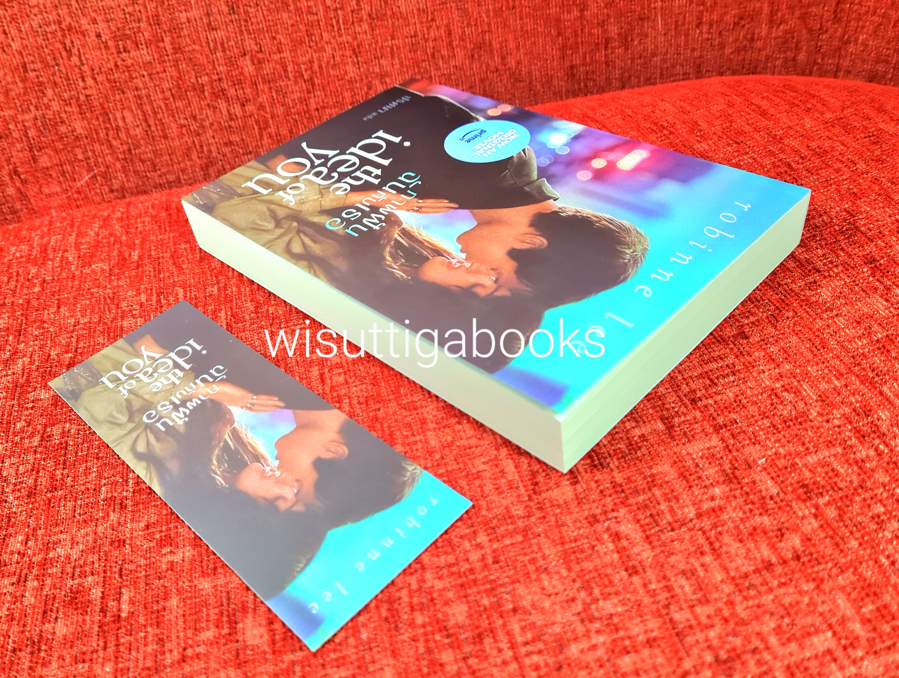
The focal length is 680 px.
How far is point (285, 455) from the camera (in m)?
0.215
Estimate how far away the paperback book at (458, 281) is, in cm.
27.8
